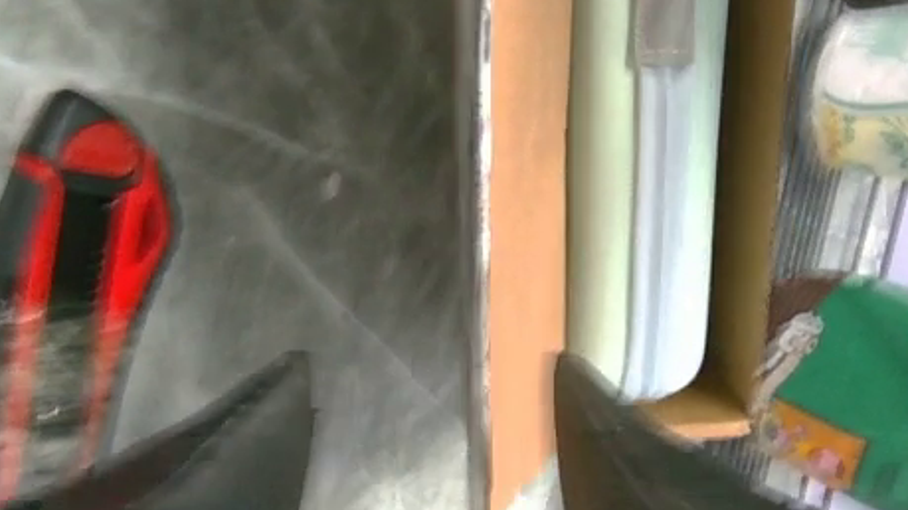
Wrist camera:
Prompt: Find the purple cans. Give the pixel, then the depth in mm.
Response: not in this picture

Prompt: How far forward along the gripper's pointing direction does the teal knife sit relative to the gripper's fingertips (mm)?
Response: not found

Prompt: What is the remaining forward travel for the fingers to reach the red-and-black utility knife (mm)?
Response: 27mm

